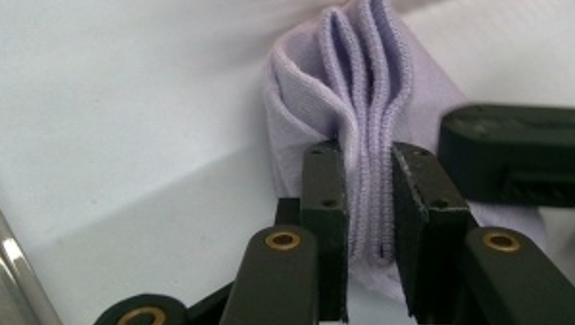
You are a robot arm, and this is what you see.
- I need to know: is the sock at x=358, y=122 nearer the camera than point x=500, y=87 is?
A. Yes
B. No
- A
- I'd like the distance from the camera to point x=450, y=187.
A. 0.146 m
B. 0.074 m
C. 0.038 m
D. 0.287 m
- B
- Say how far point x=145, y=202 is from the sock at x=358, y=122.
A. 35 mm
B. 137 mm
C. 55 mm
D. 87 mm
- C
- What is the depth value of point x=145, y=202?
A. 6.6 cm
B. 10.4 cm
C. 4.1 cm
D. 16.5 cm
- B
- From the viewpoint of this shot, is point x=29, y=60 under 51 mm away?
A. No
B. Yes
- A
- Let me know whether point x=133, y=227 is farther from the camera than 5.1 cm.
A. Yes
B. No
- A
